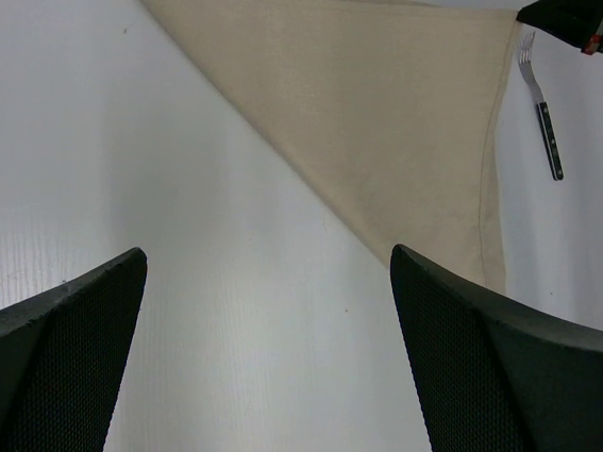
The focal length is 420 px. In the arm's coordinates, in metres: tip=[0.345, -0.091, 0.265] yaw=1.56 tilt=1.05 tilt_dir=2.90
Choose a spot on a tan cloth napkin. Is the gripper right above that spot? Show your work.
Tan cloth napkin: at (374, 90)
Where the gripper would land: (163, 251)
Offset right in the picture ≈ 0.236 m
Offset up in the picture ≈ 0.188 m
Picture right, in the arm's axes = (cos(yaw), sin(yaw)) = (cos(1.56), sin(1.56)) = (0.011, 1.000)
Picture up, in the arm's axes = (-sin(yaw), cos(yaw)) = (-1.000, 0.011)
Move = offset right × picture right + offset up × picture up = 0.236 × (0.011, 1.000) + 0.188 × (-1.000, 0.011) = (-0.185, 0.238) m
New position = tip + move = (0.345, -0.091) + (-0.185, 0.238) = (0.160, 0.147) m
Length of the move = √((-0.185)² + 0.238²) = 0.301 m
Lined up (within 0.02 m)? 0.301 ≥ 0.02, so no
